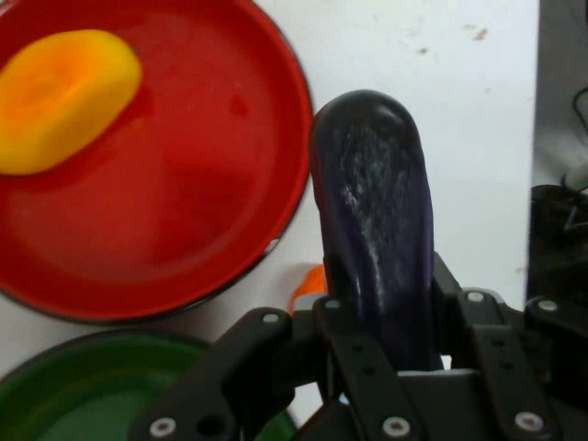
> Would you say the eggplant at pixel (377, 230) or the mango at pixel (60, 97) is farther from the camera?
mango
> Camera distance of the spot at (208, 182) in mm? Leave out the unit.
373
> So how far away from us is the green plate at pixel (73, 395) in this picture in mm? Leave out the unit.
335
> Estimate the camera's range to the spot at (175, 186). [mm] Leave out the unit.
371
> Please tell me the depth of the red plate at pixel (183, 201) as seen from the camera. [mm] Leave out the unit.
369
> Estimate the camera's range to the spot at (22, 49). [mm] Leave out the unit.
365
